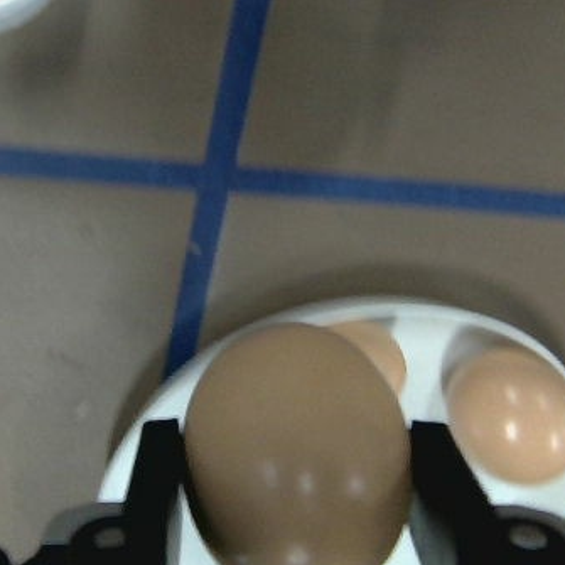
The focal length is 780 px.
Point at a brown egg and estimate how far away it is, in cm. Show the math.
Location: (297, 434)
Edge pixels: (191, 474), (408, 453)
Span in the image = √((408 − 191)² + (474 − 453)²) = 218 px
Actual span ≈ 3.7 cm
Depth = focal length × actual span ÷ span in the image = 780 × 3.7 ÷ 218 = 13.2 cm
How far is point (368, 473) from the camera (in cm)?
12.7
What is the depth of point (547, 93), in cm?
24.3
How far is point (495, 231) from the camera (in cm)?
26.3
